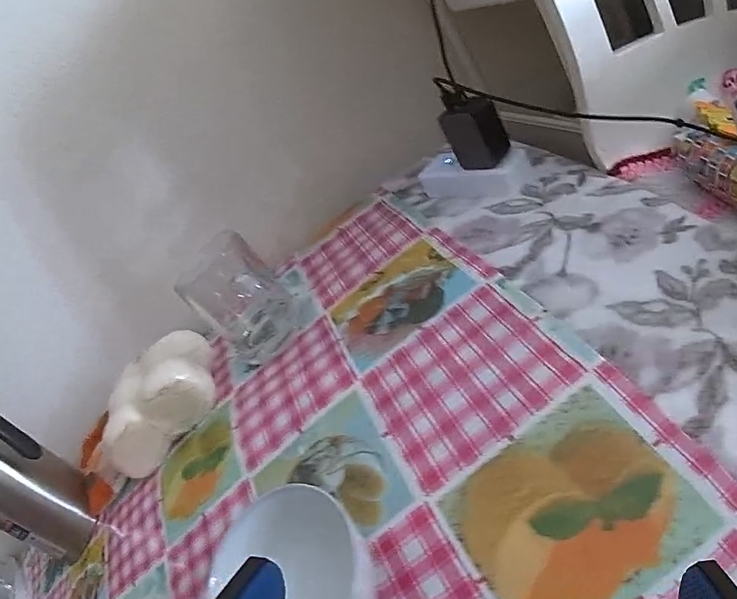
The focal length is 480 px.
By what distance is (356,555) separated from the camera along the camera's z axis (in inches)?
7.68

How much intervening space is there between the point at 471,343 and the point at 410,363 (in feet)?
0.159

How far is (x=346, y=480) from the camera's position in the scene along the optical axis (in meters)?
0.302

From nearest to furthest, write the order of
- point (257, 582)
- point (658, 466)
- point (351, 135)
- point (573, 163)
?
point (257, 582)
point (658, 466)
point (573, 163)
point (351, 135)

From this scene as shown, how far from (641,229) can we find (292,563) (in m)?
0.335

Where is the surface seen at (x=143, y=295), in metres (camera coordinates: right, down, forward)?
(-0.310, -0.022, 0.608)

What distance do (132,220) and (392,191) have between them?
0.334 meters

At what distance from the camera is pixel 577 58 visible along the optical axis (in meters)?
0.333

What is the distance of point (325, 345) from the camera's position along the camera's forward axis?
1.386ft

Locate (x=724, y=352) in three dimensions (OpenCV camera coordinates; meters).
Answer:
(0.196, 0.019, 0.212)

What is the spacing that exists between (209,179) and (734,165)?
56.1cm

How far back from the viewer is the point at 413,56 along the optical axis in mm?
586

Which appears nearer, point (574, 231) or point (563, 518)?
point (563, 518)

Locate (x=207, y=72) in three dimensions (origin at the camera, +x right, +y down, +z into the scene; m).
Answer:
(-0.211, -0.290, 0.526)

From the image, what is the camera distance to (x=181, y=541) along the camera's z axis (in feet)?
1.195

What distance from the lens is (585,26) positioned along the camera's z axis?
32.5cm

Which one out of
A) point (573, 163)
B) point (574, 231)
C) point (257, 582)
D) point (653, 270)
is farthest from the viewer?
point (573, 163)

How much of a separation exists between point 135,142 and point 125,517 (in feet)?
1.428

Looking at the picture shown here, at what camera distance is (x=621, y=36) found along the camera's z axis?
0.359m

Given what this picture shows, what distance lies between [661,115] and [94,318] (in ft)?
2.337

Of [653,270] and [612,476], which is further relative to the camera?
[653,270]

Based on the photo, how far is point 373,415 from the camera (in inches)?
12.96

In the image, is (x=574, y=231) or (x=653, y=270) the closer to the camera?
(x=653, y=270)
